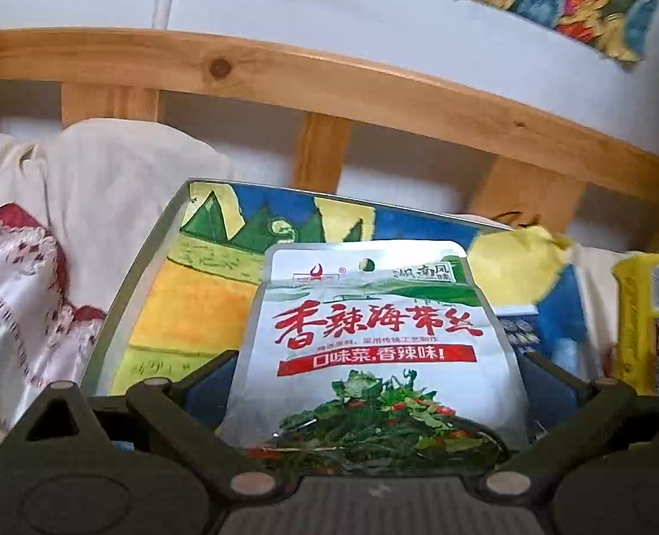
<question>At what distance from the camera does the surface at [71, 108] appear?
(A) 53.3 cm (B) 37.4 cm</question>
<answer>(B)</answer>
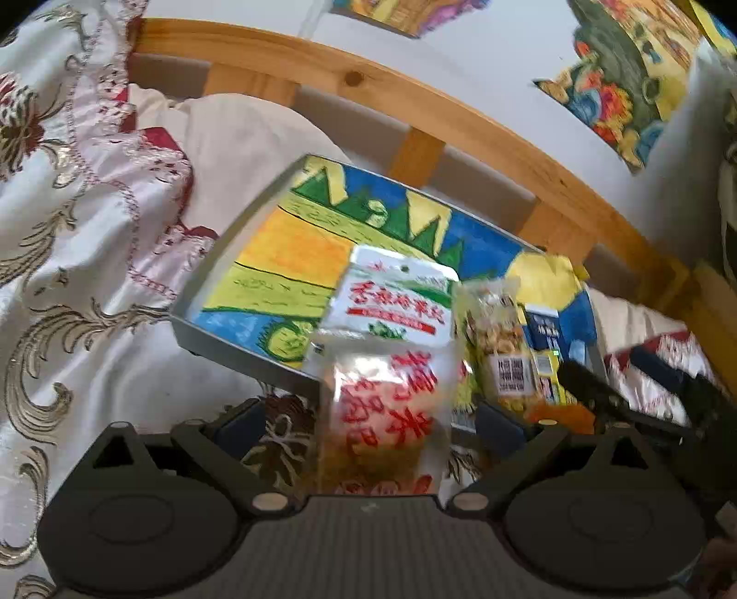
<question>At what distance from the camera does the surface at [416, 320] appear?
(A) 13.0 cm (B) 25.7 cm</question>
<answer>(B)</answer>
